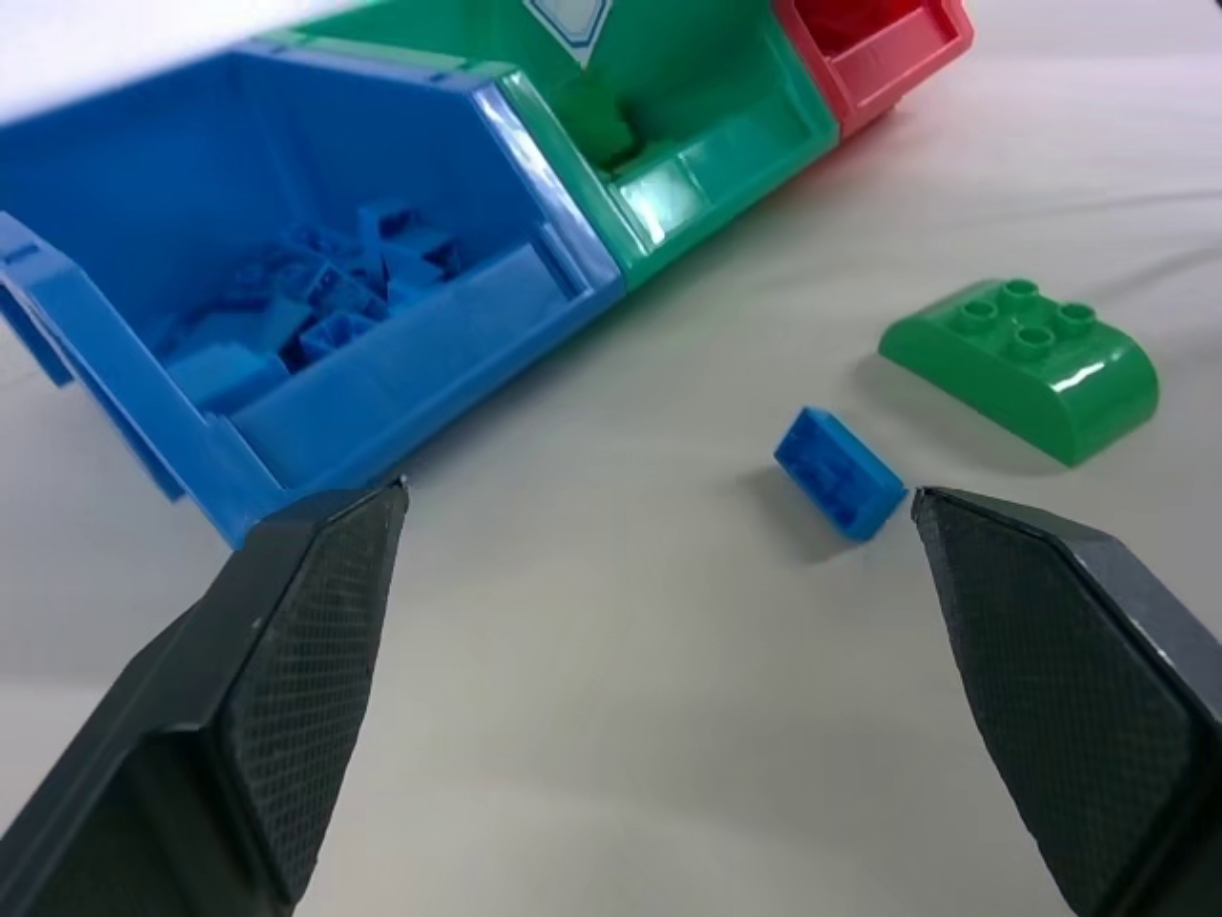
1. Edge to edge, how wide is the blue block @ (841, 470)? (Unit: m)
0.017 meters
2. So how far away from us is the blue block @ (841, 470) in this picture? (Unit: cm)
16.9 centimeters
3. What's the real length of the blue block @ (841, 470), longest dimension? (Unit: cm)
3.1 centimeters
